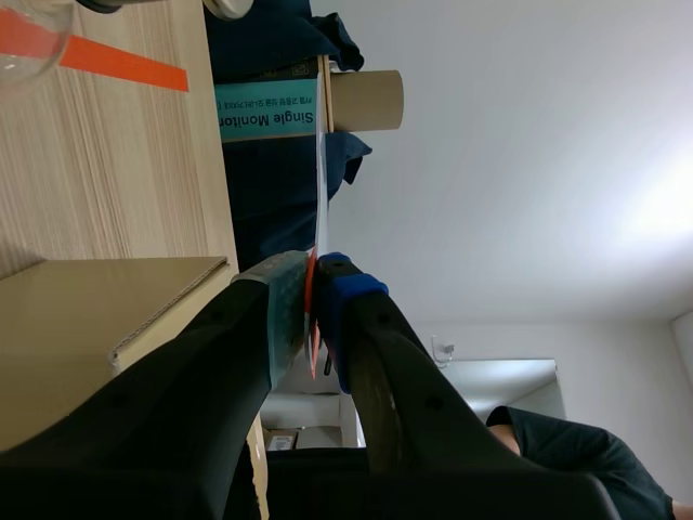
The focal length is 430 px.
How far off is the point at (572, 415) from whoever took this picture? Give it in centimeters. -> Looks like 226.6cm.
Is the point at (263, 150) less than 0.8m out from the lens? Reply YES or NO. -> YES.
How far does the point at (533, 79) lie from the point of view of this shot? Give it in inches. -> 40.7in from the camera.
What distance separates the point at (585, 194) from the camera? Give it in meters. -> 1.402m from the camera.
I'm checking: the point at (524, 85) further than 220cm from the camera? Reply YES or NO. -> NO.
